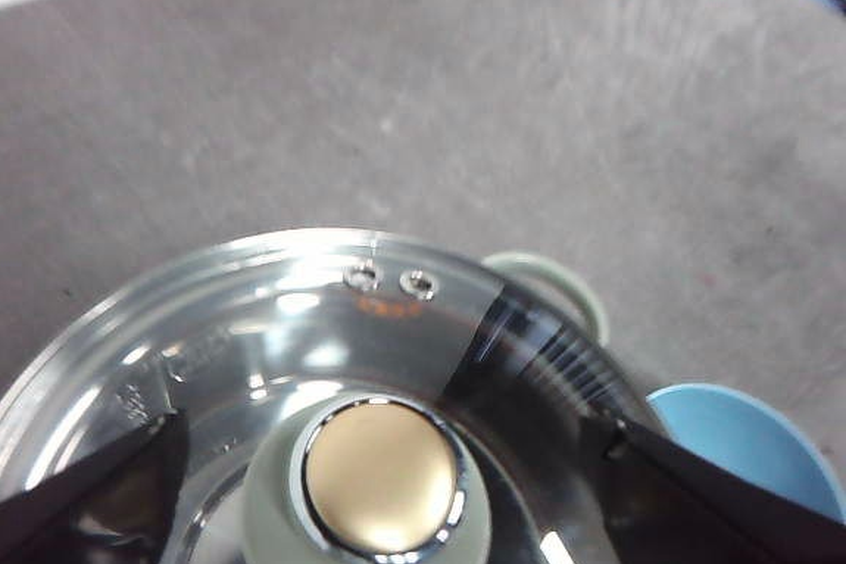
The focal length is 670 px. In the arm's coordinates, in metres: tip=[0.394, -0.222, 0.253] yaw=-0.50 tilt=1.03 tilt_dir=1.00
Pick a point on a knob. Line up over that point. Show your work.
Knob: at (383, 483)
Going straight down, the gripper lands at: (364, 511)
Gap right in the picture: about 0.004 m
Gap up in the picture: about 0.007 m
Picture right, in the arm's axes = (cos(yaw), sin(yaw)) = (cos(-0.50), sin(-0.50)) = (0.878, -0.479)
Picture up, in the arm's axes = (-sin(yaw), cos(yaw)) = (0.479, 0.878)
Move = gap right * picture right + gap up * picture up = 0.004 * (0.878, -0.479) + 0.007 * (0.479, 0.878) = (0.007, 0.004) m
Target = tip + move = (0.394, -0.222) + (0.007, 0.004) = (0.401, -0.218) m
Length of the move = sqrt(0.007^2 + 0.004^2) = 0.008 m
Lined up already (within 0.02 m)? 0.008 < 0.02, so yes
